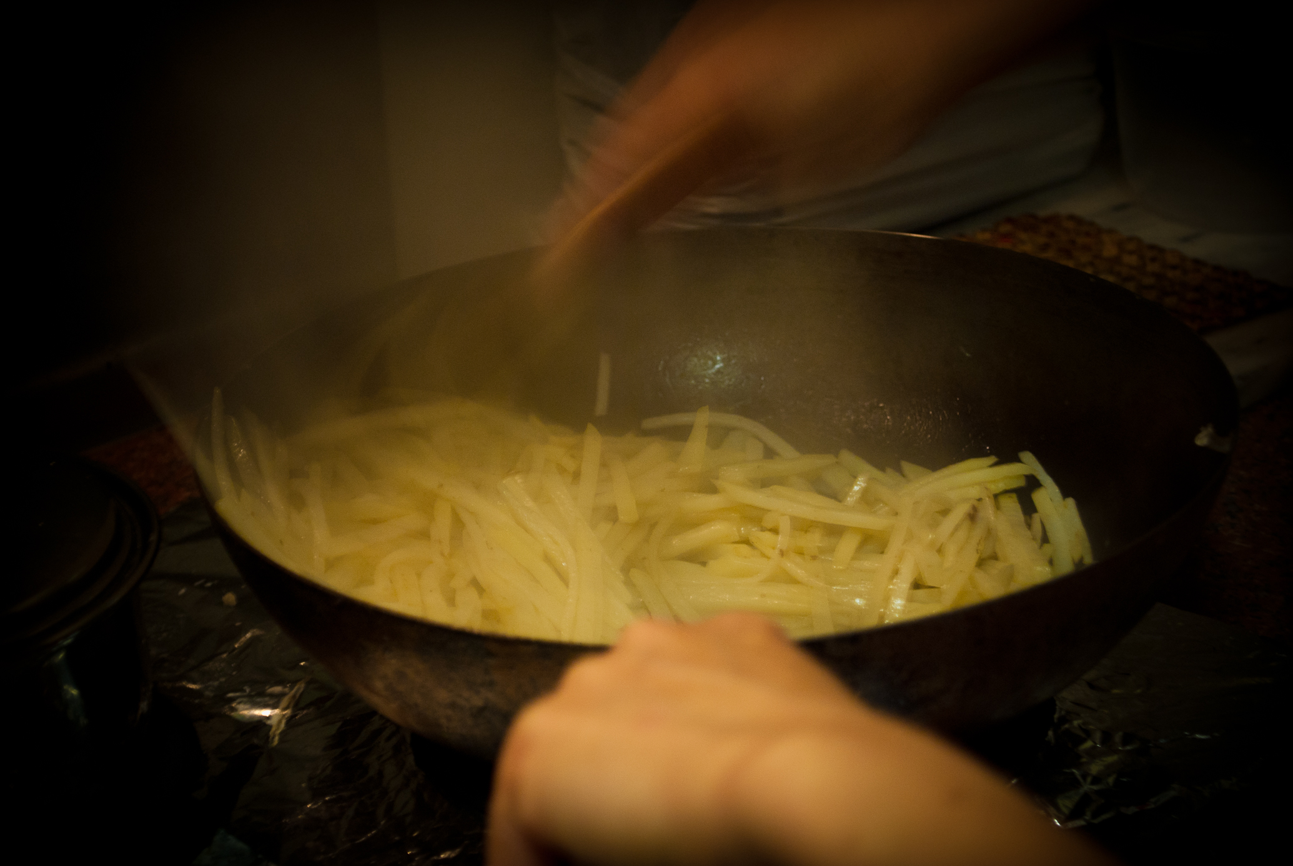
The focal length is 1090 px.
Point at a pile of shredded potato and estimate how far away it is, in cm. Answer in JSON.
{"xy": [630, 523], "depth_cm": 39.5}
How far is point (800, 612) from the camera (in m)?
0.36
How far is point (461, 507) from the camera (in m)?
0.38
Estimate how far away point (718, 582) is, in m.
0.37
